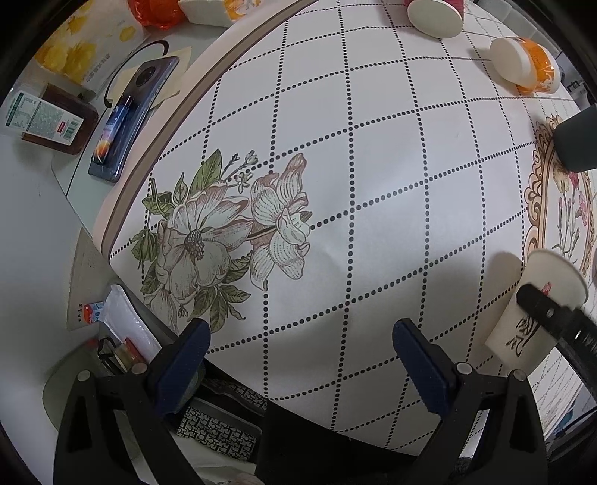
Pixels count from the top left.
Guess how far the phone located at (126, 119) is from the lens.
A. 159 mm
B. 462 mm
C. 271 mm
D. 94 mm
A. 159 mm
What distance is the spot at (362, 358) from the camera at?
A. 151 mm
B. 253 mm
A. 151 mm
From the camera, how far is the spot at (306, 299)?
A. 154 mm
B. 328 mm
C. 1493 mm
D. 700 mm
A. 154 mm
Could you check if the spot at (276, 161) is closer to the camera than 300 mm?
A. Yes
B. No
A. Yes
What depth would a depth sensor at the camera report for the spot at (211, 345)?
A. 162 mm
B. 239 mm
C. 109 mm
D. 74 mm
A. 162 mm
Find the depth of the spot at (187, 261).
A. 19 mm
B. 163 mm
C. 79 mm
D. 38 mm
B. 163 mm
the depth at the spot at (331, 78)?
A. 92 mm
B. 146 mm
B. 146 mm
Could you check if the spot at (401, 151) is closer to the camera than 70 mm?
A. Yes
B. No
B. No
